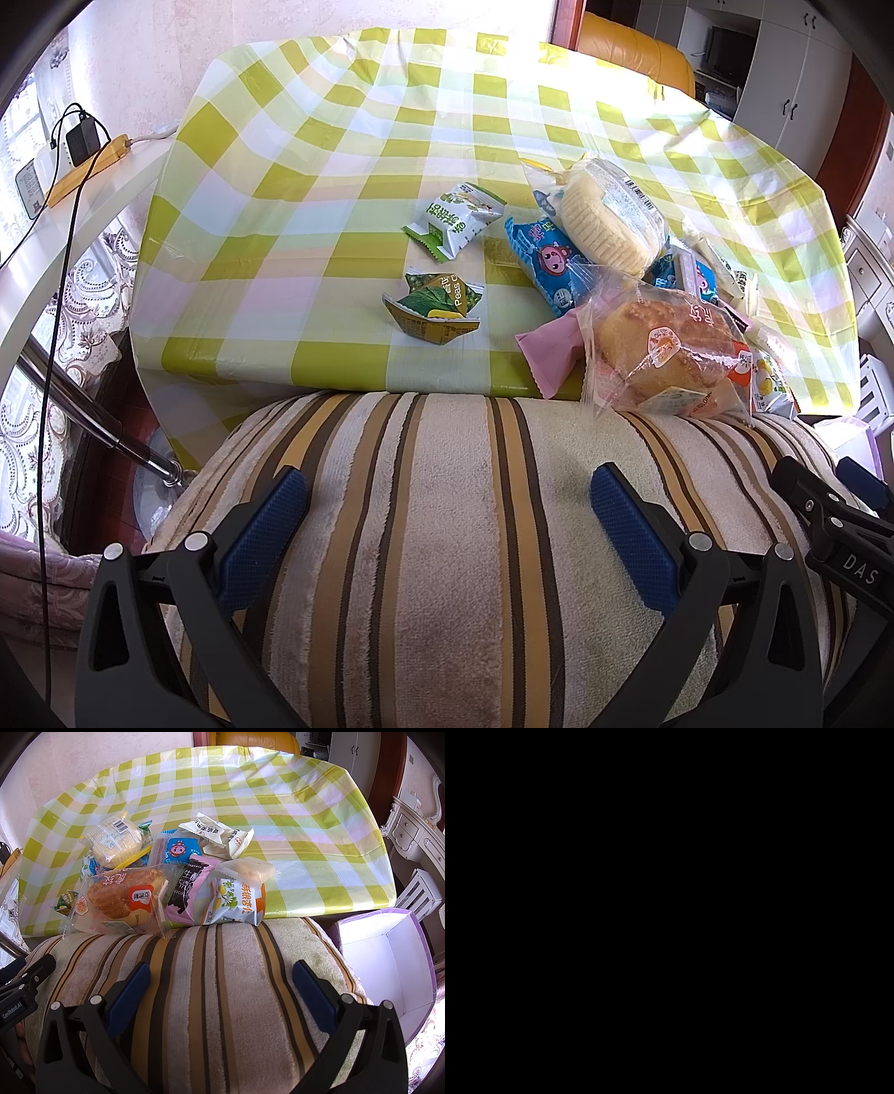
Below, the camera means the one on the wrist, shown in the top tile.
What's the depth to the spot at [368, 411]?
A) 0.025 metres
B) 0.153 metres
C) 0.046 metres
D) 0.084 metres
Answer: B)
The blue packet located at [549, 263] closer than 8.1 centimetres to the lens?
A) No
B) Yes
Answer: A)
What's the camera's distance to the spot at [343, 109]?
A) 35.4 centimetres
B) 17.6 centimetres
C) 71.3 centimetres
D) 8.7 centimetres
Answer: A)
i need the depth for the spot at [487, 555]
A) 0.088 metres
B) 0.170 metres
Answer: A)
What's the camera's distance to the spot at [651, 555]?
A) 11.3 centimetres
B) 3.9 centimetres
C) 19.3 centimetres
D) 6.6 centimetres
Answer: D)
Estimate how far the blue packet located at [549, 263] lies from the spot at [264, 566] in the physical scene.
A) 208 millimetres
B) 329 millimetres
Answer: A)
